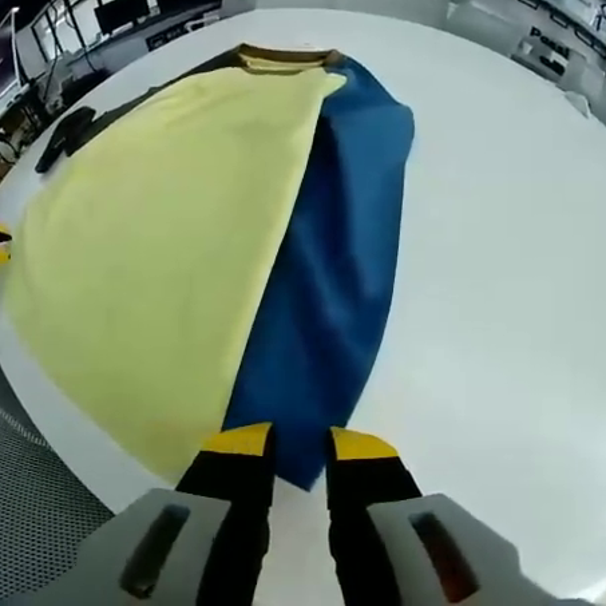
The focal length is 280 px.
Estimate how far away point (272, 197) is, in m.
0.16
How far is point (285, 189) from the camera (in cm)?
15.6
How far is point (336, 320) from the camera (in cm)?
13.4
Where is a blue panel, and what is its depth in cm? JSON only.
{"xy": [339, 258], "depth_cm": 14.5}
